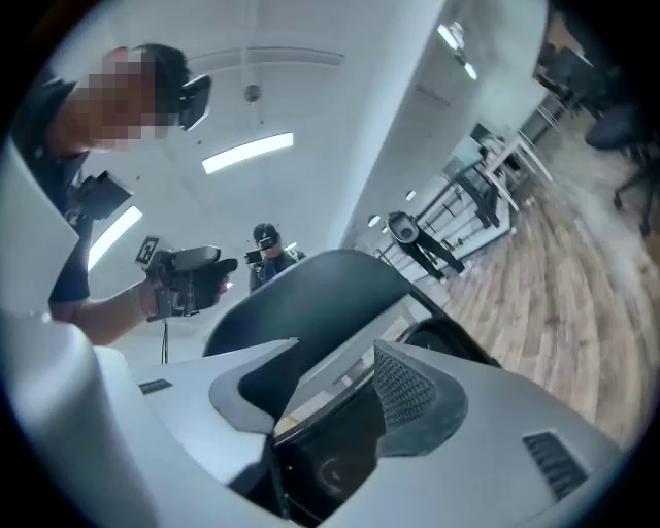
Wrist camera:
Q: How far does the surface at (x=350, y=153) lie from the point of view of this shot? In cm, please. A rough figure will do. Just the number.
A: 267
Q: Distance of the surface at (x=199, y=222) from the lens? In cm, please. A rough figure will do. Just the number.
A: 255
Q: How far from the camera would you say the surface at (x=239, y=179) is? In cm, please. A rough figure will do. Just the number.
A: 251
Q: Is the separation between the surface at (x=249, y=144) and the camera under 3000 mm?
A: yes
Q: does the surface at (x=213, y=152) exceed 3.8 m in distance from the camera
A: no
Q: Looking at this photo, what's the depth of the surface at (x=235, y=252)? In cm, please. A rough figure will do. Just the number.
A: 405
